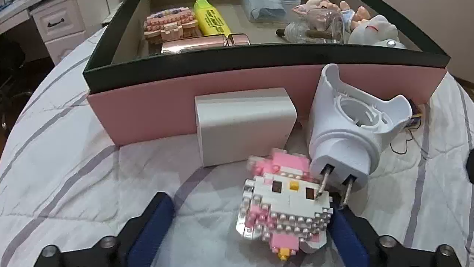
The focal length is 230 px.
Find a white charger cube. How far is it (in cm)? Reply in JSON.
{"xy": [241, 125], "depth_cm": 10.9}
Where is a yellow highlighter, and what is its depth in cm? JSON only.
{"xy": [210, 22], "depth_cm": 20.2}
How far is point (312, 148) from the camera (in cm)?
11.0
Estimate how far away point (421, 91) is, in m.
0.16
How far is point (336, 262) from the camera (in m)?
0.10
